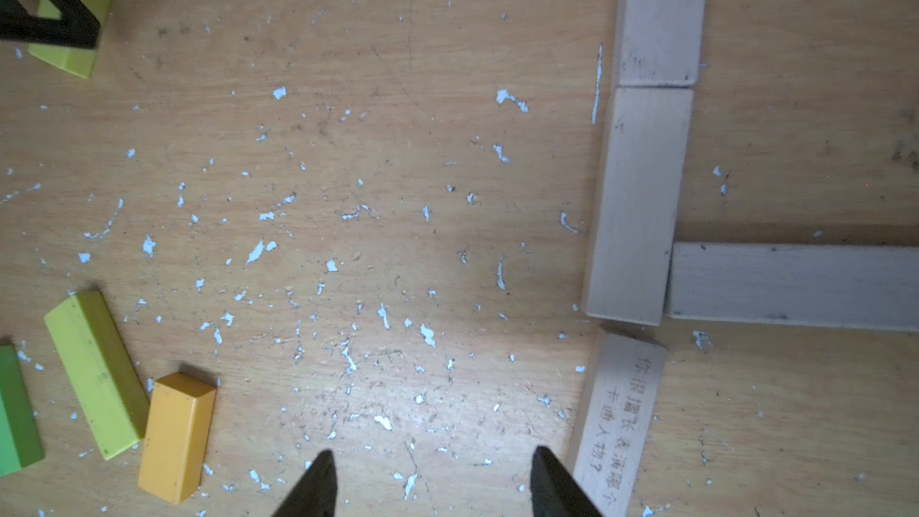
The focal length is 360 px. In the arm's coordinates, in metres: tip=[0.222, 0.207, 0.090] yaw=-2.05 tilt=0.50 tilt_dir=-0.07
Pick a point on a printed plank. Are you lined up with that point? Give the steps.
Printed plank: pixel (618, 425)
Spot straight below the gripper: (461, 372)
Offset right in the picture: about 0.067 m
Offset up in the picture: about -0.012 m
Picture right, in the arm's axes = (cos(yaw), sin(yaw)) = (cos(-2.05), sin(-2.05)) = (-0.461, -0.887)
Picture up, in the arm's axes = (-sin(yaw), cos(yaw)) = (0.887, -0.461)
Move = offset right * picture right + offset up * picture up = 0.067 * (-0.461, -0.887) + (-0.012) * (0.887, -0.461) = (-0.042, -0.054) m
Target = tip + move = (0.222, 0.207) + (-0.042, -0.054) = (0.180, 0.153) m
Length of the move = sqrt((-0.042)^2 + (-0.054)^2) = 0.068 m
Lined up (within 0.02 m)? 0.068 >= 0.02, so no
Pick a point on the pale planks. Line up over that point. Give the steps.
Pale planks: pixel (636, 206)
Spot straight below the gripper: (461, 372)
Offset right in the picture: about 0.073 m
Offset up in the picture: about 0.073 m
Picture right, in the arm's axes = (cos(yaw), sin(yaw)) = (cos(-2.05), sin(-2.05)) = (-0.461, -0.887)
Picture up, in the arm's axes = (-sin(yaw), cos(yaw)) = (0.887, -0.461)
Move = offset right * picture right + offset up * picture up = 0.073 * (-0.461, -0.887) + 0.073 * (0.887, -0.461) = (0.031, -0.098) m
Target = tip + move = (0.222, 0.207) + (0.031, -0.098) = (0.253, 0.109) m
Length of the move = sqrt(0.031^2 + (-0.098)^2) = 0.103 m
Lined up already (within 0.02 m)? 0.103 >= 0.02, so no
